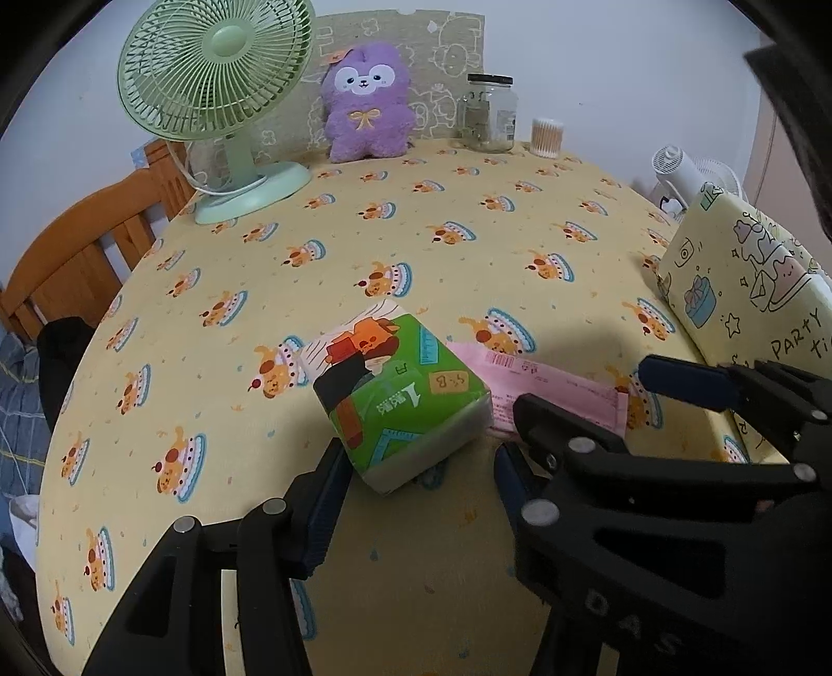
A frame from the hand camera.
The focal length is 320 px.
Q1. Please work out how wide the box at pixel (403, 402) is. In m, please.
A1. Approximately 0.050 metres

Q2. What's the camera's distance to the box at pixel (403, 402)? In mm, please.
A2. Approximately 109 millimetres

